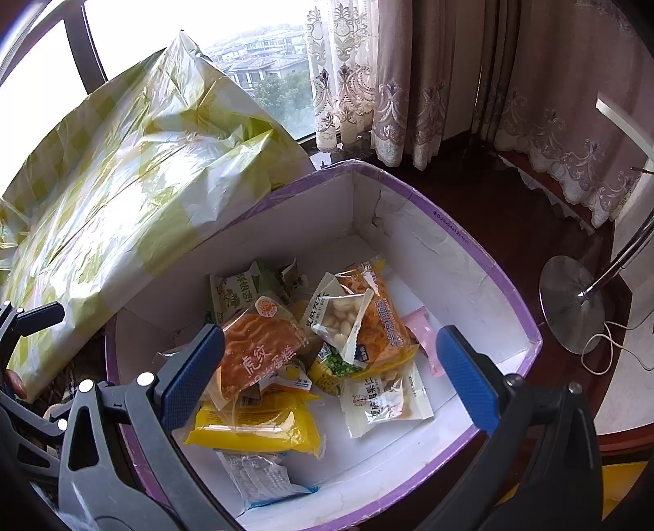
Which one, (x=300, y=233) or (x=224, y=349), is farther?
(x=300, y=233)

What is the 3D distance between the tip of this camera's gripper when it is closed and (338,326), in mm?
94

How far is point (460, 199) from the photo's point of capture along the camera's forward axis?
3.466 feet

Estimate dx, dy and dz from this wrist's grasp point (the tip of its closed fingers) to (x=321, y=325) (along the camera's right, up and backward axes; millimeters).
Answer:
(-9, -25, -92)

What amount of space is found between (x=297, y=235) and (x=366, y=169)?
10.3 cm

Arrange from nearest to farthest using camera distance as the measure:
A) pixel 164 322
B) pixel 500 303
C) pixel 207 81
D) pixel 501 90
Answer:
pixel 500 303 → pixel 207 81 → pixel 164 322 → pixel 501 90

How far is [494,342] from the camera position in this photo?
185mm

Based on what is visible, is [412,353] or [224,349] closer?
[224,349]

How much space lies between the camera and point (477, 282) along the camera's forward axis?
191 millimetres

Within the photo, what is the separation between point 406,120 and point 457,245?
0.820 metres

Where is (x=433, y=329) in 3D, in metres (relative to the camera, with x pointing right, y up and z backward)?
(0.113, -0.080, -0.252)

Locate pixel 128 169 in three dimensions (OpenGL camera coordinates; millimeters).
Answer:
(-301, 130, -269)

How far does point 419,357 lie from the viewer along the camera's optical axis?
0.238 metres

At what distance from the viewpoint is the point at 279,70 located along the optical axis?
74.6cm

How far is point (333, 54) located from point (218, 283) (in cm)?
85.7

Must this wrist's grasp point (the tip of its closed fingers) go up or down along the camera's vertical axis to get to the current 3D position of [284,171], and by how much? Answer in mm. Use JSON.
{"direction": "up", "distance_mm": 116}

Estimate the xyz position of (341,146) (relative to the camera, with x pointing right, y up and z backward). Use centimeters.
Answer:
(4.6, 48.2, -102.5)

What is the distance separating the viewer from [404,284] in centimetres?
29.2

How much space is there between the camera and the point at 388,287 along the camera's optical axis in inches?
11.41

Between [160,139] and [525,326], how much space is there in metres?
0.496

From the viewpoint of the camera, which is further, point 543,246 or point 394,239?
point 543,246

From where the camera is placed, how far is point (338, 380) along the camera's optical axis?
20.9cm

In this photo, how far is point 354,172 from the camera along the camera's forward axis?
0.246 m

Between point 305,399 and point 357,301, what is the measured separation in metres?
0.106

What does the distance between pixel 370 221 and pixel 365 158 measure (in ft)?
2.907

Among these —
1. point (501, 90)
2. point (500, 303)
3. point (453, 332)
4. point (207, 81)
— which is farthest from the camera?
point (501, 90)

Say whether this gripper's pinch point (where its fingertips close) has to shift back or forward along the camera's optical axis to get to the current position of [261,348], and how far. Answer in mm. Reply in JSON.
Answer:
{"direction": "forward", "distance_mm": 57}
